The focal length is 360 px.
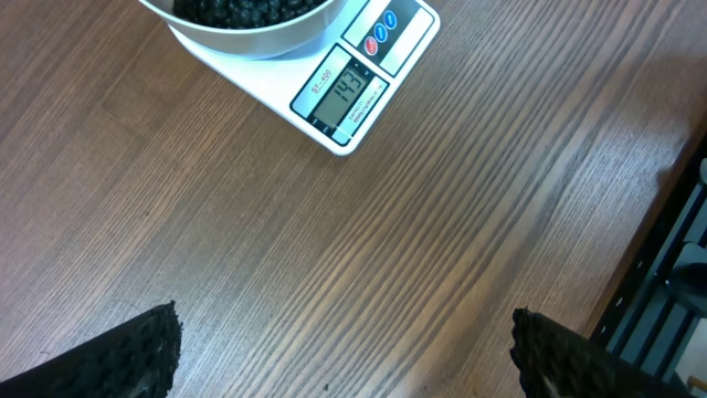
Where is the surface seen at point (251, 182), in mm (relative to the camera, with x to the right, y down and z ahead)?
(-85, -14, 294)

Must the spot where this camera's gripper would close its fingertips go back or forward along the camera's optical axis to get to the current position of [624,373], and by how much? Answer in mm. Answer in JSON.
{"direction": "back", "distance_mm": 32}

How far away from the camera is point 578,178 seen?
0.32m

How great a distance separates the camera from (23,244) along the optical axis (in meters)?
0.28

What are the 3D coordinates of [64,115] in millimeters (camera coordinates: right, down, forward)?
(-236, -69, 288)

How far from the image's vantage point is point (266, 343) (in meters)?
0.28

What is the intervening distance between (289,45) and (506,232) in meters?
0.23

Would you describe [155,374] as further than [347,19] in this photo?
No

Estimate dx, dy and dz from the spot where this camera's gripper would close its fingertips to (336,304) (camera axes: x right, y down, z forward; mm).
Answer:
(-14, 51, 195)

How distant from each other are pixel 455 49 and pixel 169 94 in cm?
24.9

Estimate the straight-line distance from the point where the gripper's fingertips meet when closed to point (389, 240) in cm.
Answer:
20.5

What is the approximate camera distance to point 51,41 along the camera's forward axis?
293mm

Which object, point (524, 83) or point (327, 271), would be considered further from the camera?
point (524, 83)

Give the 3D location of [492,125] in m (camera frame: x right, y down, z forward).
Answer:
(0.120, -0.066, 0.314)

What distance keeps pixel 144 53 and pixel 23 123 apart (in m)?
0.11

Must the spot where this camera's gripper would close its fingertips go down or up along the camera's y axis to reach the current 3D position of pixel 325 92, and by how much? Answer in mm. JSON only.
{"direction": "up", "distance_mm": 119}

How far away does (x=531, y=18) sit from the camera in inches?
12.82

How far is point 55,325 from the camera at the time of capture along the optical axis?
0.27m

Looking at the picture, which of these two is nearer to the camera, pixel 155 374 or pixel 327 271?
pixel 155 374

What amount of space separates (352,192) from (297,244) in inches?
2.45

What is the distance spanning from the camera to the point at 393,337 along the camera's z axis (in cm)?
29.2

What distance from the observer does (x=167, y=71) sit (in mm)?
297

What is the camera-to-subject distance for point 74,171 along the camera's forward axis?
0.934ft

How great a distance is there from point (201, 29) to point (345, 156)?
14.3cm

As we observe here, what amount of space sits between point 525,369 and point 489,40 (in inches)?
11.99
